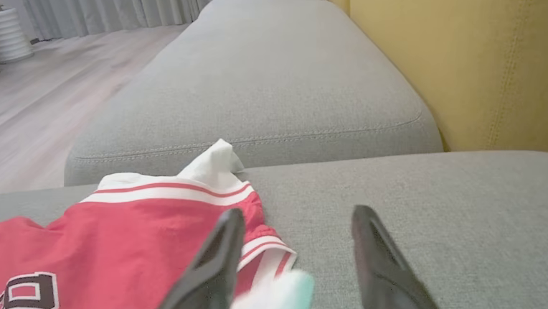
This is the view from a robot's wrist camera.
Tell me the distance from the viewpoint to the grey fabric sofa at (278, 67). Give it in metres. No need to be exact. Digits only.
0.62
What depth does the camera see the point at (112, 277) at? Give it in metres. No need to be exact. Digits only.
0.20
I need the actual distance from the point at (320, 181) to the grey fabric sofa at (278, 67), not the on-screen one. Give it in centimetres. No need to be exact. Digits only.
37
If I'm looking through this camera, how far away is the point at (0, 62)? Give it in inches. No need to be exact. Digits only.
110
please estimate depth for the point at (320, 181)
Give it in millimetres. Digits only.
300
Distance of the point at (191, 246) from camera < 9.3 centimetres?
No.
